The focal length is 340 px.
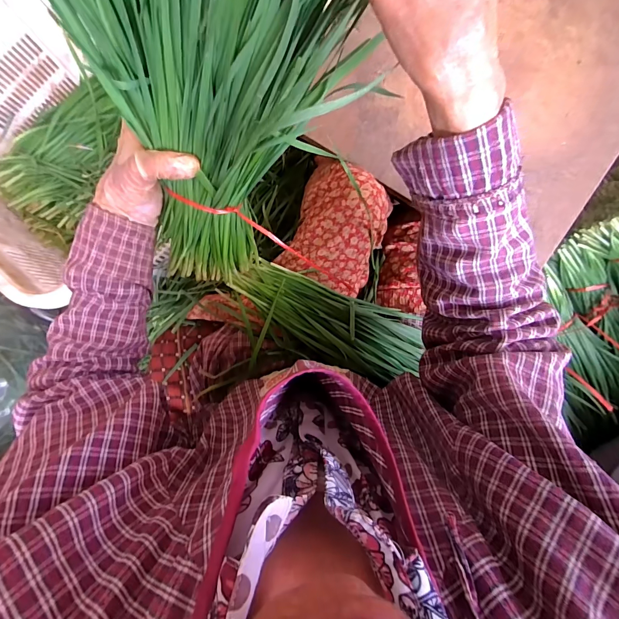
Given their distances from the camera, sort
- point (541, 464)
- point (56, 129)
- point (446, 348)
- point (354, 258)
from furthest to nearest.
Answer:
point (56, 129)
point (354, 258)
point (446, 348)
point (541, 464)

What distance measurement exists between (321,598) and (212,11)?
1.081 ft

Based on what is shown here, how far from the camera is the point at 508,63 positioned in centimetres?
50.5

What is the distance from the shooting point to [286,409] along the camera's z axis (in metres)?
0.311

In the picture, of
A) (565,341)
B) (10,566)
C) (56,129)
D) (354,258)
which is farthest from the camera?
(56,129)

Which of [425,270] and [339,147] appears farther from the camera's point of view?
[339,147]

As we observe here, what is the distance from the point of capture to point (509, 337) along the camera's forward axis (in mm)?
263

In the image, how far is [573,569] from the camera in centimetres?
15.9

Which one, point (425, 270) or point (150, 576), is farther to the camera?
point (425, 270)

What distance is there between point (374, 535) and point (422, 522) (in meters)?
0.058

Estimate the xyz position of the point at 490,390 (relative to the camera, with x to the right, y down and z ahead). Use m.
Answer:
(0.130, 0.058, 0.240)

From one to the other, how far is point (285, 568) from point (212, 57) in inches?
12.02

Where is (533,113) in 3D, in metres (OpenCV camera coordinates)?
(0.325, -0.285, 0.486)

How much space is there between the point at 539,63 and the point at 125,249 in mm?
618

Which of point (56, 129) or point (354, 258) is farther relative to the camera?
point (56, 129)

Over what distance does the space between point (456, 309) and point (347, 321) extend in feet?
0.588

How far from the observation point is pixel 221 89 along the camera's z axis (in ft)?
0.774

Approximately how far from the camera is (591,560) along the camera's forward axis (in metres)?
0.160

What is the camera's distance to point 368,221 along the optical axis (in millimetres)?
453

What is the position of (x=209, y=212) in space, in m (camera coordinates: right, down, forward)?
(-0.097, -0.093, 0.324)

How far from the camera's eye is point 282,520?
175 mm

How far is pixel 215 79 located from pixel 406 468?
30.4cm

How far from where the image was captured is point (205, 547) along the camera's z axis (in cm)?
16.9
